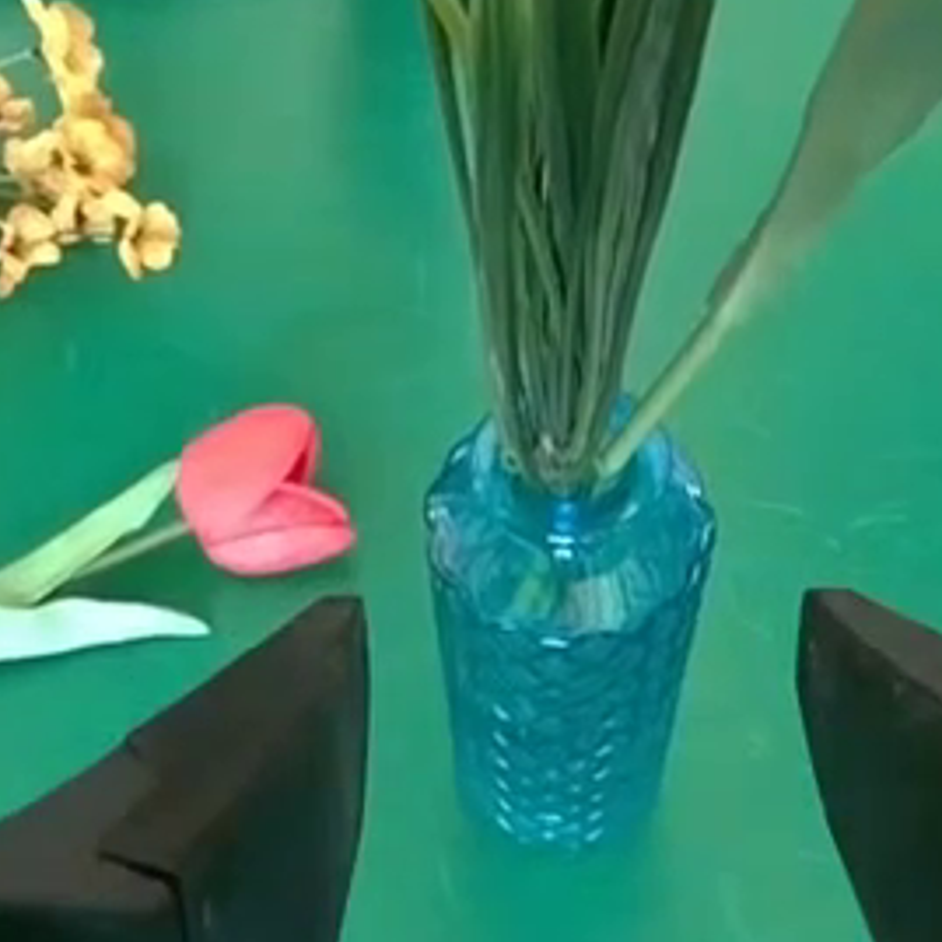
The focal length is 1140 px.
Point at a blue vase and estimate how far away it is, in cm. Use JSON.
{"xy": [569, 572], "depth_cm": 19.7}
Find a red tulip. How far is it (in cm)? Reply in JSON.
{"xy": [271, 523], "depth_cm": 32.4}
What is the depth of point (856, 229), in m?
0.42
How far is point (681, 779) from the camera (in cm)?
29.9
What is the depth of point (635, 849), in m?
0.29
